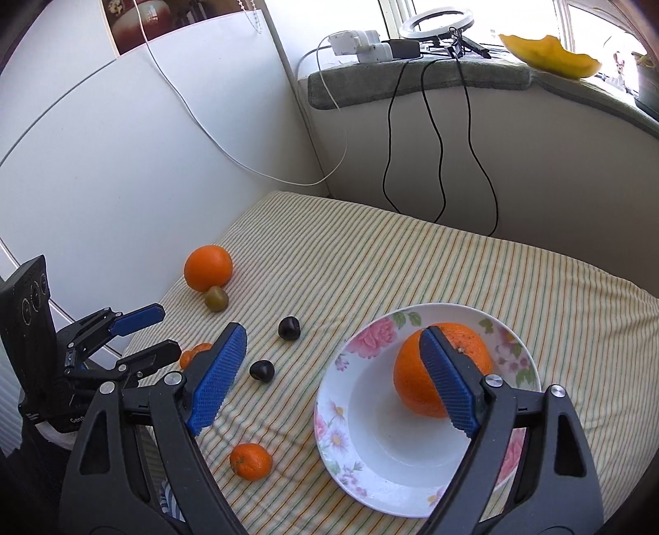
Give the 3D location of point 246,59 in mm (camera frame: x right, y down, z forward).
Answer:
(-164, -392, 354)

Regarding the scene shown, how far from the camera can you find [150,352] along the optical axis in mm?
138

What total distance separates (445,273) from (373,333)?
11.2 cm

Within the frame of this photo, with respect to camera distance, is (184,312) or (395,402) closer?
(395,402)

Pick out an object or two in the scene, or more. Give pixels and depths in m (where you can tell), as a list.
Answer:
- green plum (216, 298): 0.303 m
- table (412, 263): 0.279 m
- ring light (436, 20)
- floral plate (370, 465): 0.140 m

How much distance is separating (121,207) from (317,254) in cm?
32.0

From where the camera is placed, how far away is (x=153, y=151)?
11.90 inches

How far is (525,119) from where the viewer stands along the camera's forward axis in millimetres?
238

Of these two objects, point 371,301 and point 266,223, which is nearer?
point 371,301

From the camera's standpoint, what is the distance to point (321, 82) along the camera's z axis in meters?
0.407

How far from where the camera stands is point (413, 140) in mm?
380

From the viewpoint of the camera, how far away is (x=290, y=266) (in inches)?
13.05

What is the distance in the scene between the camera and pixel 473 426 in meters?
0.054

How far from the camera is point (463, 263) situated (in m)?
0.256

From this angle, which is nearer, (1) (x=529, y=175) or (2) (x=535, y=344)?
(2) (x=535, y=344)

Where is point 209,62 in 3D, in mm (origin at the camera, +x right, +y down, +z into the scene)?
(-214, -353, 305)

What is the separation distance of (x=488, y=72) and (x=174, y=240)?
22.36 inches

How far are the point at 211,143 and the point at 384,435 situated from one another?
0.480 metres
